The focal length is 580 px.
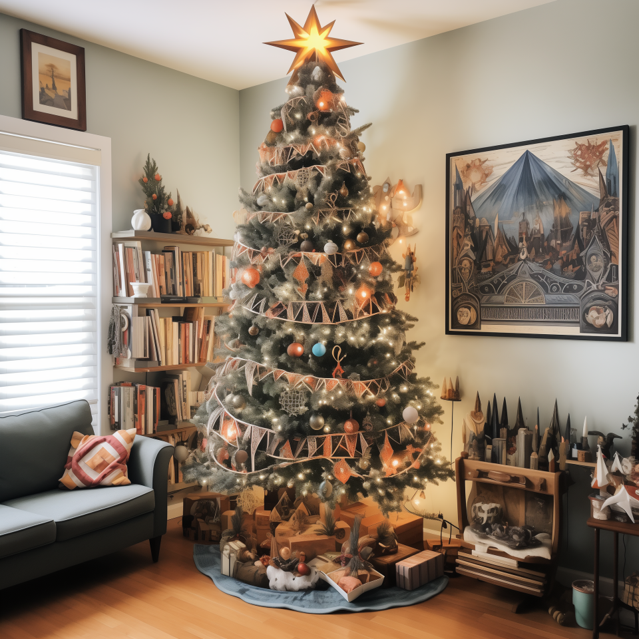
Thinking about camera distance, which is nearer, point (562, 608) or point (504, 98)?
point (562, 608)

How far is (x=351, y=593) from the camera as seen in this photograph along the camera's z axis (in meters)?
2.69

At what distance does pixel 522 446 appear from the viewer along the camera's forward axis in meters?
2.87

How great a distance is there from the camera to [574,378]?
9.82 ft

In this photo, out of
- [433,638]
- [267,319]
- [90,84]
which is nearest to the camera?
[433,638]

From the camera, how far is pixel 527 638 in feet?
8.03

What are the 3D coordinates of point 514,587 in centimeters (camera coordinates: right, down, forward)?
(91, 125, 270)

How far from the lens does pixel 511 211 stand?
316 cm

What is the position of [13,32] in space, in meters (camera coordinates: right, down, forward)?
(-1.69, -1.58, 3.19)

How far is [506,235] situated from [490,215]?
15cm

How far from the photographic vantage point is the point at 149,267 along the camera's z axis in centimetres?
360

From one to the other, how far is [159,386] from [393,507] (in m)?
1.82

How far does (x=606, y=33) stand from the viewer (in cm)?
284

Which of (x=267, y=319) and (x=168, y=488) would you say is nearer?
(x=267, y=319)

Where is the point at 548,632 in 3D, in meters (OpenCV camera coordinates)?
(1.00, 1.36, 2.52)

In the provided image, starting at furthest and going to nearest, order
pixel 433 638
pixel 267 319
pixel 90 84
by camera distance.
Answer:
1. pixel 90 84
2. pixel 267 319
3. pixel 433 638

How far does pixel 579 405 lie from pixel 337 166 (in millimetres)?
1756

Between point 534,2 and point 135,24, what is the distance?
7.16 ft

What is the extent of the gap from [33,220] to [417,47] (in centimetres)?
249

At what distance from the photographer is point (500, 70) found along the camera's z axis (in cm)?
320

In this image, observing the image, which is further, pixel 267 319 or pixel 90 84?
pixel 90 84

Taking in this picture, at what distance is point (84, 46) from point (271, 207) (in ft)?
5.28

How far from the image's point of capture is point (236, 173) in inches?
176
